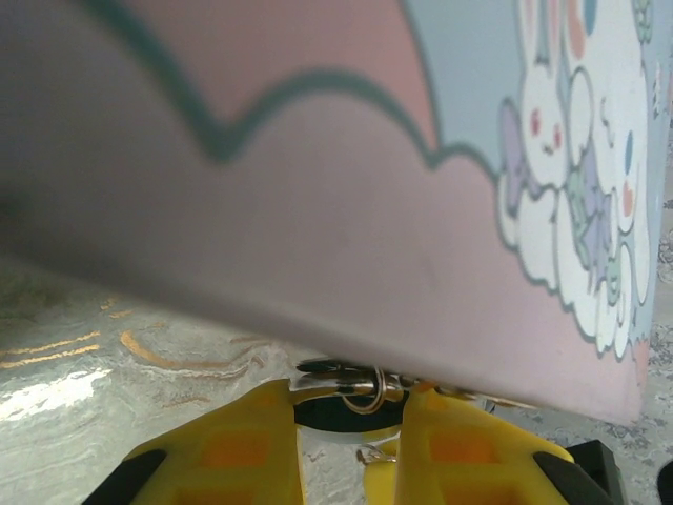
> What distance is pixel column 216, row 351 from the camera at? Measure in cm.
13.7 cm
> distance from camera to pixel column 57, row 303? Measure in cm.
9.4 cm
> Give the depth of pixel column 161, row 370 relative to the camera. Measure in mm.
121 mm
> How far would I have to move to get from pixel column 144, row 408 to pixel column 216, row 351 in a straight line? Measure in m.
0.027 m
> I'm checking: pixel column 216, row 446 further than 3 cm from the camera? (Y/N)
Y
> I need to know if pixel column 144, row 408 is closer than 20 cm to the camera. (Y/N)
Y
